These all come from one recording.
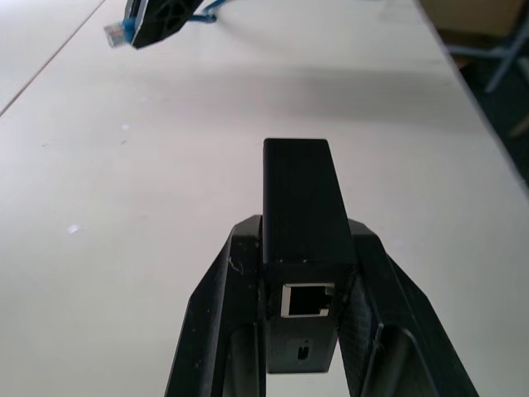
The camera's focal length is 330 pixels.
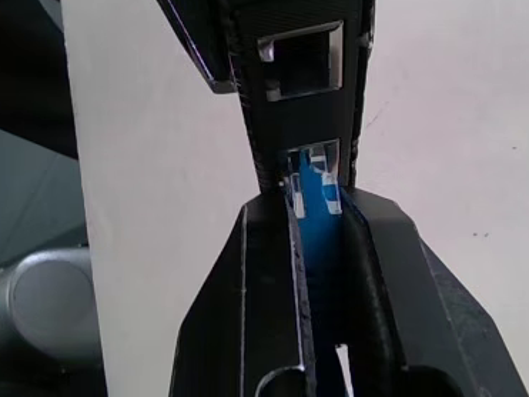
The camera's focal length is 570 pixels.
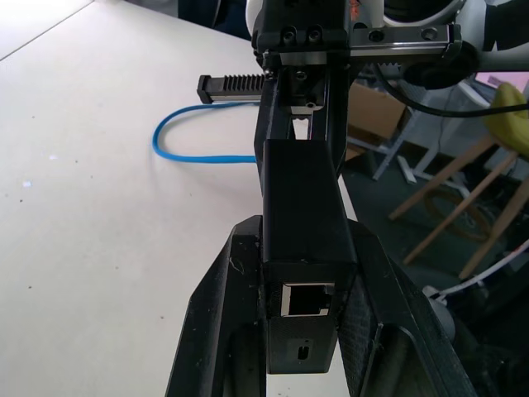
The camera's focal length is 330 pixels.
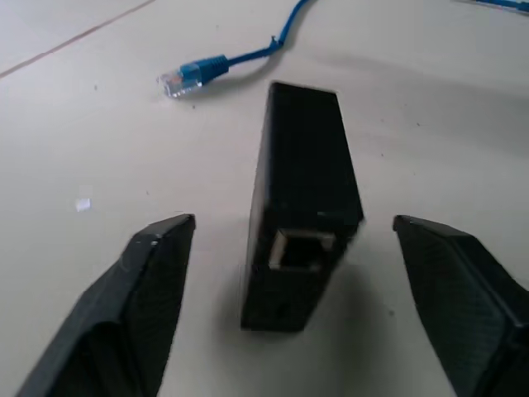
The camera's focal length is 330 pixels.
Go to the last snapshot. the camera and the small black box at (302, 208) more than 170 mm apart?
No.

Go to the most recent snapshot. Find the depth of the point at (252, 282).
Depth: 87 mm.

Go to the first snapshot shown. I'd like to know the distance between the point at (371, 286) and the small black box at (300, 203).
Estimated: 24 mm.

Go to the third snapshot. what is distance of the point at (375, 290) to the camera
Approximately 61 mm.

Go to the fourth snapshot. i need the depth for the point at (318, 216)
74 mm from the camera.

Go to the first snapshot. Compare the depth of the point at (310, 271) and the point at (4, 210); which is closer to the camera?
I'd say the point at (310, 271).

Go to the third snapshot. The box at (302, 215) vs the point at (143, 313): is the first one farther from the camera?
No.

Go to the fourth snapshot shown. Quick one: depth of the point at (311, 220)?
Maybe 74 mm.

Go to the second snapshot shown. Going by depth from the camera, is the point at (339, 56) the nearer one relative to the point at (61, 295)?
Yes.

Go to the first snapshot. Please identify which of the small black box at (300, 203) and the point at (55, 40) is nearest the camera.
Looks like the small black box at (300, 203).

